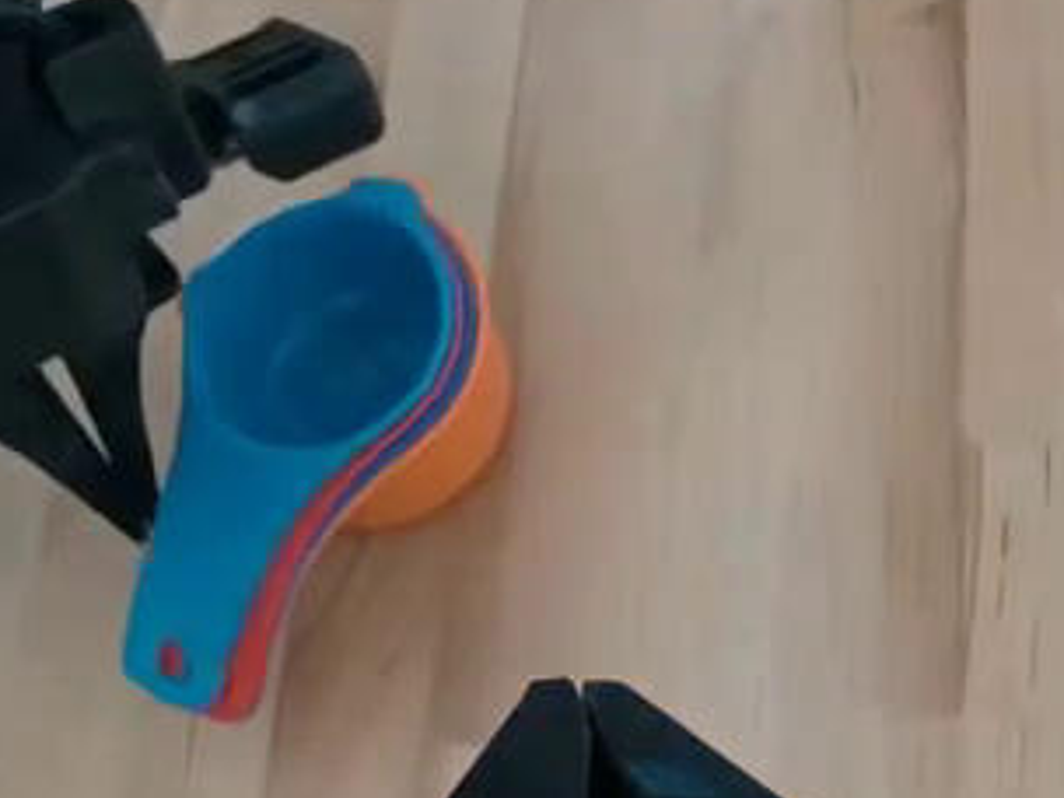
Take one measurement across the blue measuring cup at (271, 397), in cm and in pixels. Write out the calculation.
Actual span ≈ 12.1 cm
Opposite edges: (137, 583), (417, 198)
Apparent span = √((417 - 137)² + (583 - 198)²) = 476 px
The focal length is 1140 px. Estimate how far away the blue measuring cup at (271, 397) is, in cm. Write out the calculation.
Depth = focal length · actual span / apparent span = 1140 · 12.1 / 476 = 29.0 cm
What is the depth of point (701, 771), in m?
0.083
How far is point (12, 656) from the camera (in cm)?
35.6
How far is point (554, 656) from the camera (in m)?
0.314
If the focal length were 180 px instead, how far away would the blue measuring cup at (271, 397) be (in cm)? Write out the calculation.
Depth = focal length · actual span / apparent span = 180 · 12.1 / 476 = 4.6 cm
